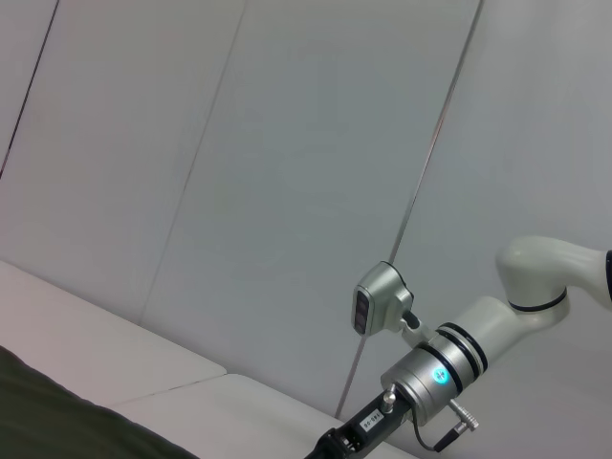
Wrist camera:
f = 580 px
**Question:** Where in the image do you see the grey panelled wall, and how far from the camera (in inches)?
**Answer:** (x=238, y=172), 36.2 in

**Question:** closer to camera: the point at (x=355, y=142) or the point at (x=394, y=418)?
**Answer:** point at (x=394, y=418)

